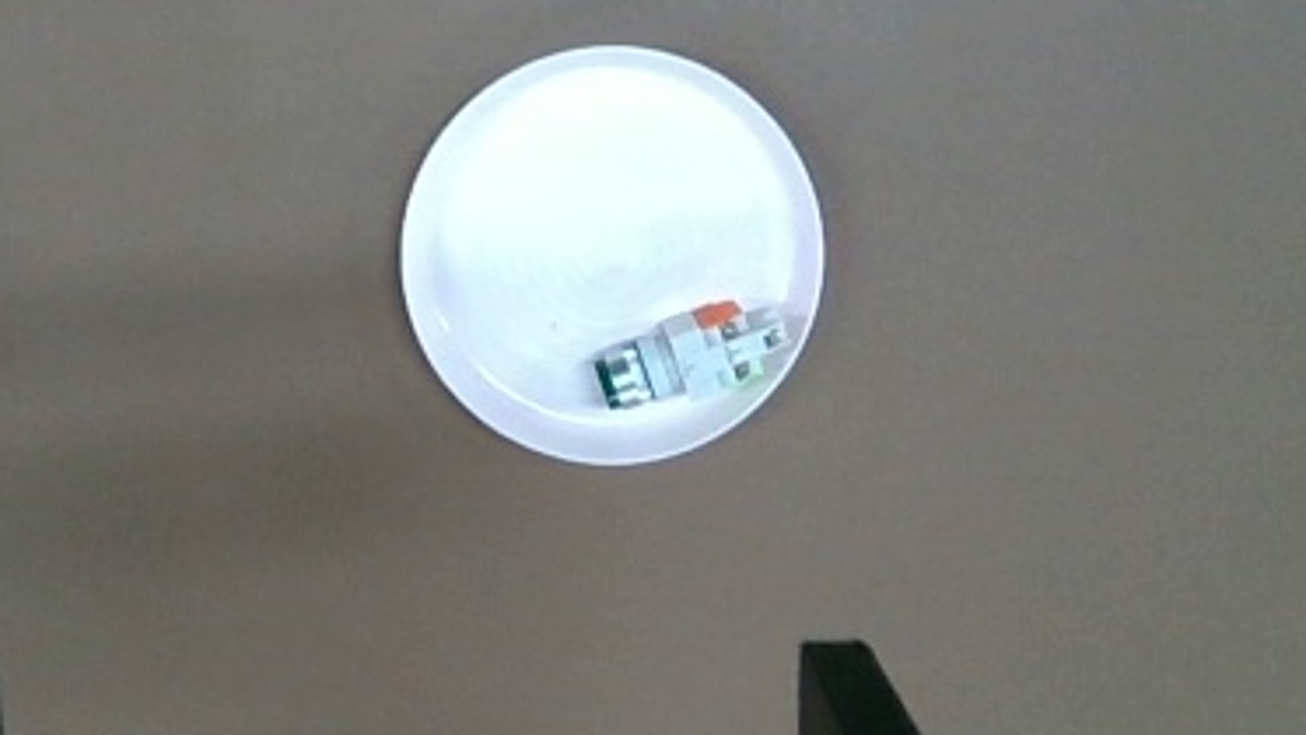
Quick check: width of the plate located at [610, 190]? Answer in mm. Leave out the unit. 184
